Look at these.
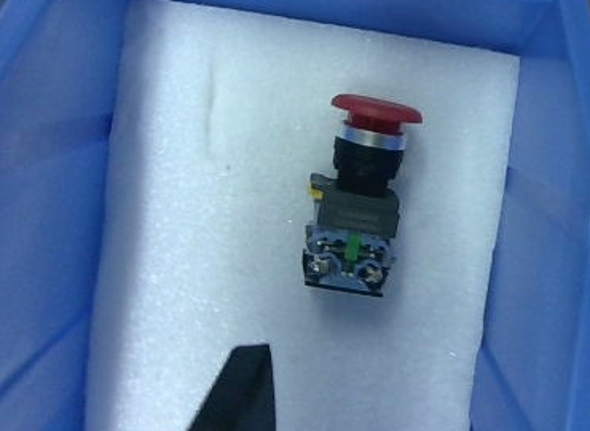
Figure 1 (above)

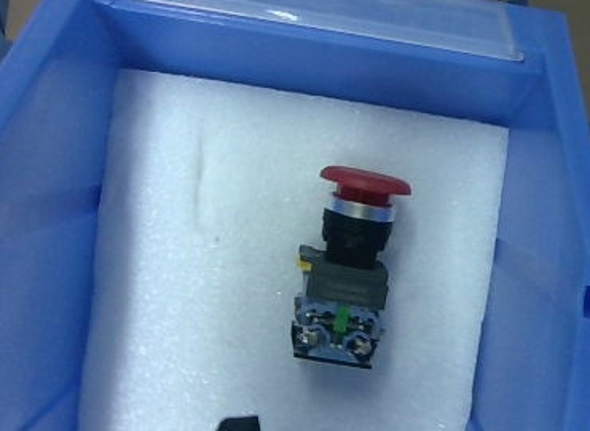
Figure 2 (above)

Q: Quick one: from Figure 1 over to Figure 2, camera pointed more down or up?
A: up
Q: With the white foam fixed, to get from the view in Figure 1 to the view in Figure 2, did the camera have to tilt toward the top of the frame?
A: yes
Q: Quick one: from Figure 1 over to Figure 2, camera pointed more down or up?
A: up
